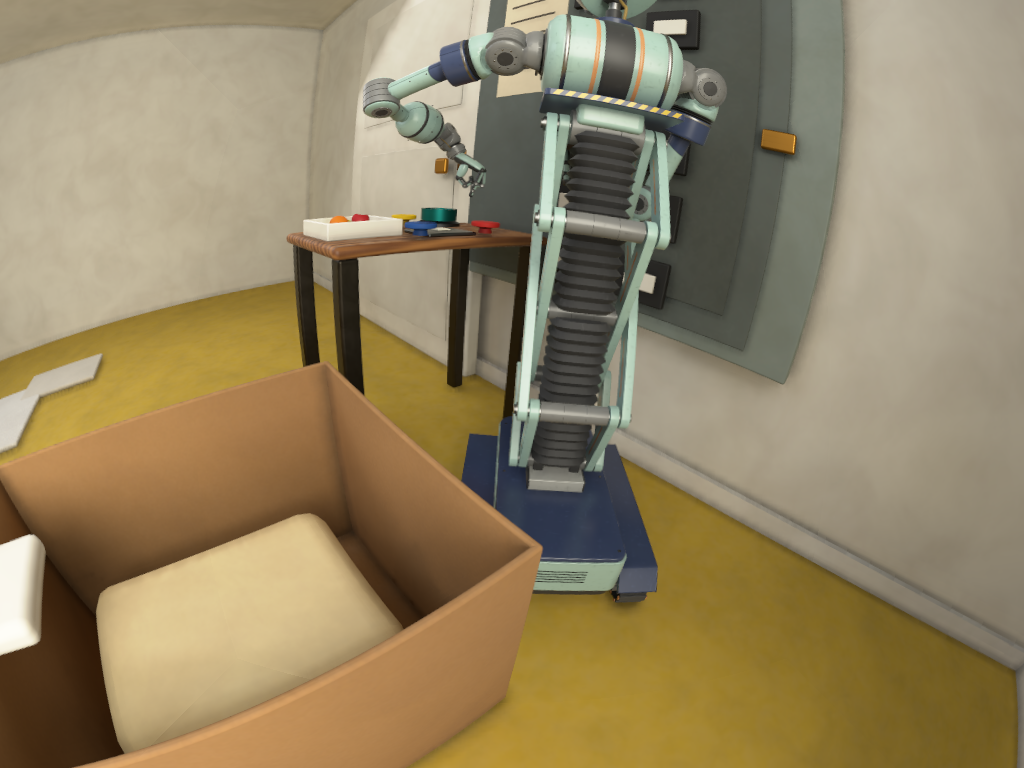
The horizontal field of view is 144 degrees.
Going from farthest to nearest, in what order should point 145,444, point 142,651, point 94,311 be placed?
1. point 94,311
2. point 145,444
3. point 142,651

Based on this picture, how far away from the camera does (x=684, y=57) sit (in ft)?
2.81

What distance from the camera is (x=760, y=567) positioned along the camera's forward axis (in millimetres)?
1049

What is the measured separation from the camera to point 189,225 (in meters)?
2.70

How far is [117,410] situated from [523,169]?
7.446ft

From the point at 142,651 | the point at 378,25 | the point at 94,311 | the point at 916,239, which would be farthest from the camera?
the point at 94,311

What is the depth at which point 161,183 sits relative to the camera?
7.626ft

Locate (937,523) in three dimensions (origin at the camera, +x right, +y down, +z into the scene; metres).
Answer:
(1.337, 0.438, 0.711)

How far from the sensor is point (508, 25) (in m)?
1.23

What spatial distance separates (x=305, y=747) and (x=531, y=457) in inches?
34.29

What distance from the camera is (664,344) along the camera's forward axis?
4.437 feet

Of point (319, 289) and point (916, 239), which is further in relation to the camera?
point (319, 289)

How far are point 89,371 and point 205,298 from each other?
5.555 feet

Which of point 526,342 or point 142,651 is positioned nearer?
point 142,651

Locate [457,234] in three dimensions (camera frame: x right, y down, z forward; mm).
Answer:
(-165, -453, 1168)

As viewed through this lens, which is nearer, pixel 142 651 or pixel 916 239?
pixel 142 651

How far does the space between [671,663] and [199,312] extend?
12.583 ft

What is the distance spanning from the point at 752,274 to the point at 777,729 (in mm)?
1194

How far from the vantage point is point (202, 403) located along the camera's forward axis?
2.135 feet

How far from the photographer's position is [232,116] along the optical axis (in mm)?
2523

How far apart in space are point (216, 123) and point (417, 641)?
13.904 ft

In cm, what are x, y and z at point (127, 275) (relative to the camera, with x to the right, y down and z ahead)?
(-347.0, -97.9, 239.9)

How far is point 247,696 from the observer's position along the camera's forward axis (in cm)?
37.4
